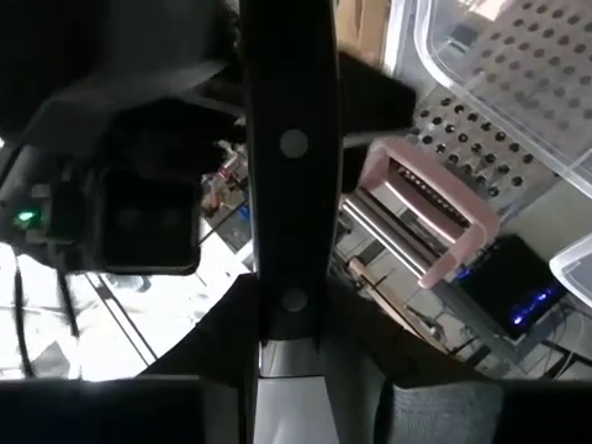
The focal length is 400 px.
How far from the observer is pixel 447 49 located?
321mm

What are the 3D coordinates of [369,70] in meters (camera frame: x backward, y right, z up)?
(-0.121, 0.021, 0.045)

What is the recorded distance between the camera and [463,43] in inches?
12.94

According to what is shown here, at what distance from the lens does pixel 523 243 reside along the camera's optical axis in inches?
103.21

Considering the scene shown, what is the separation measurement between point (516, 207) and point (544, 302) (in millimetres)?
2648

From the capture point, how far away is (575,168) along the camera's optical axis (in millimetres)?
277

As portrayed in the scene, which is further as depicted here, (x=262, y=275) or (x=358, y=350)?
(x=262, y=275)

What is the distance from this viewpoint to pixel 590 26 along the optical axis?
318 mm

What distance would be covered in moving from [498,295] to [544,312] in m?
0.298

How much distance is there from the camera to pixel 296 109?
0.297ft

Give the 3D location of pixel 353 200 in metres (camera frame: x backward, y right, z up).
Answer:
(-0.361, 0.050, 0.019)

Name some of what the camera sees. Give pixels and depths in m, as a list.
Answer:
- black-handled knife [287, 185]: 0.092 m

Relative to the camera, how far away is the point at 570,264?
374 mm

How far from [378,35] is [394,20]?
108 mm

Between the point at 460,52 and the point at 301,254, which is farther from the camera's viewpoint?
the point at 460,52

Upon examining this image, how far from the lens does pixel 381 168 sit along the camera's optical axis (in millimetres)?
362

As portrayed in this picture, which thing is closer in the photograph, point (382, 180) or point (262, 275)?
point (262, 275)
